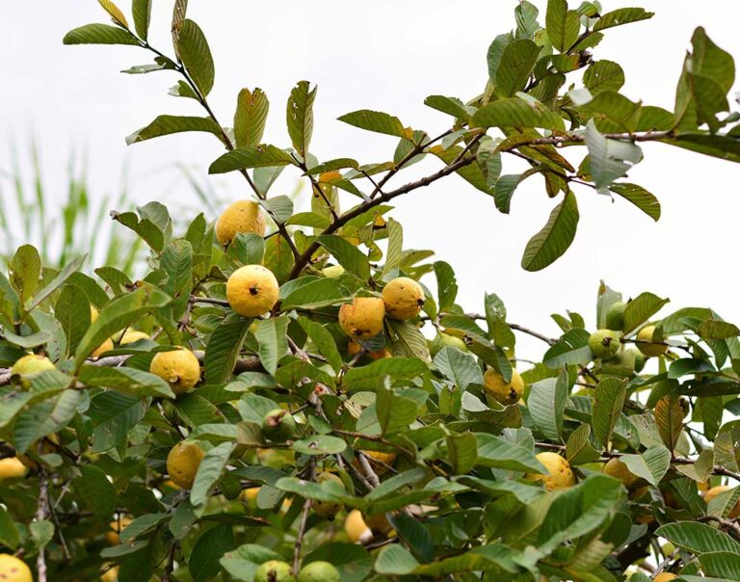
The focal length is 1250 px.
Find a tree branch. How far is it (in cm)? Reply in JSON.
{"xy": [373, 204], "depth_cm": 159.5}
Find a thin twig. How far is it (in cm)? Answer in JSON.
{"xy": [303, 522], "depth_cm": 121.7}
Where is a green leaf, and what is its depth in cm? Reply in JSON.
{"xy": [125, 381], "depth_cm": 121.3}
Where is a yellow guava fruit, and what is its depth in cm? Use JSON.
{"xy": [251, 290], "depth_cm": 144.1}
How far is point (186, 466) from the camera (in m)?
1.45
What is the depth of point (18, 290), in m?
1.50
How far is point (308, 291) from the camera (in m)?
1.48
